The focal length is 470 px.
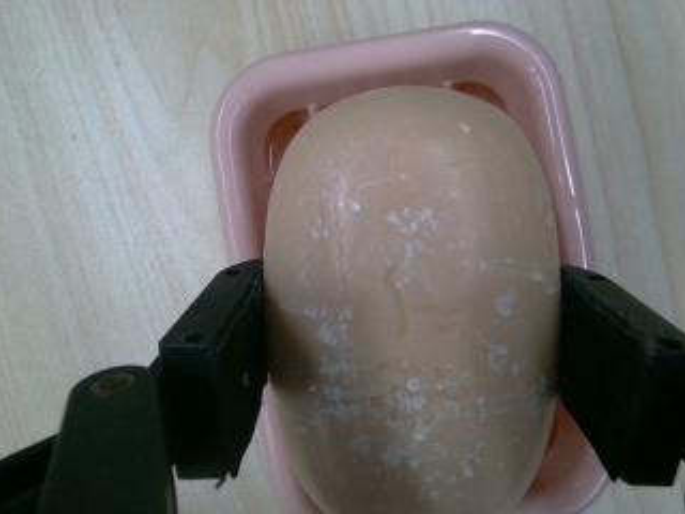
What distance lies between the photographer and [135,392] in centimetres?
6.5

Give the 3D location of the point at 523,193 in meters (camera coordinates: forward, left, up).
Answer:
(0.077, -0.030, 0.011)

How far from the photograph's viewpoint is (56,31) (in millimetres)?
145

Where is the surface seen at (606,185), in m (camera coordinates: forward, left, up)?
(0.141, -0.082, 0.022)

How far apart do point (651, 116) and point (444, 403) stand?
4.91 inches

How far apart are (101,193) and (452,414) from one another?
126mm

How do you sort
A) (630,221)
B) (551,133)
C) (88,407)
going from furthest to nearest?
(630,221)
(551,133)
(88,407)

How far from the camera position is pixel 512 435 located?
74 millimetres

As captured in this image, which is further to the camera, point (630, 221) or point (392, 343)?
point (630, 221)

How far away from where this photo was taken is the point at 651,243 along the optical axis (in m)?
0.14

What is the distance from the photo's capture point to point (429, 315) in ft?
0.23

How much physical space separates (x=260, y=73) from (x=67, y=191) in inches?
3.07

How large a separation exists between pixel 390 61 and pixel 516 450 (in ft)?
0.29

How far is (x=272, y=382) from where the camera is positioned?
0.09m

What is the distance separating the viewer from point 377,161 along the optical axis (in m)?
0.07

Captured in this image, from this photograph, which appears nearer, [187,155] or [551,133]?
[551,133]

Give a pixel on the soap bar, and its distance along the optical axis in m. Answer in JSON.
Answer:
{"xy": [412, 311], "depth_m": 0.070}

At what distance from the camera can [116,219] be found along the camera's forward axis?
146mm
